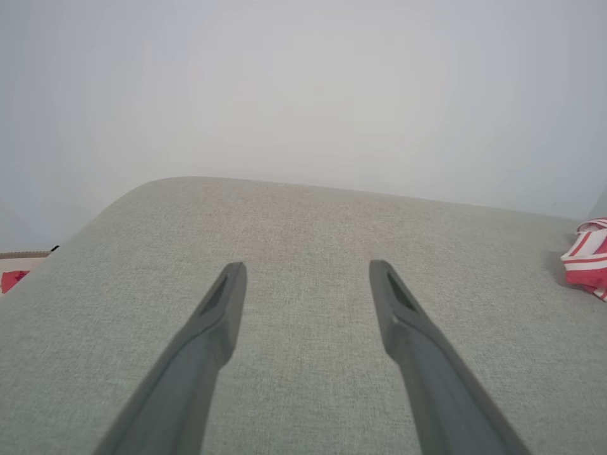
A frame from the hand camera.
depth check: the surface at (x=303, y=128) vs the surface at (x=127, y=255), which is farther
The surface at (x=303, y=128).
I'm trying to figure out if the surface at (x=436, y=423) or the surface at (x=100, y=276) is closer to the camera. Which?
The surface at (x=436, y=423).
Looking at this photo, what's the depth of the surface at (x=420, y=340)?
73 mm.
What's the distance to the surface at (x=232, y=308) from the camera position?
87 mm.
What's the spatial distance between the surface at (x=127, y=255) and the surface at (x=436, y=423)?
343 mm.
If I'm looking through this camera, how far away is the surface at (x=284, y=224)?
389 mm.
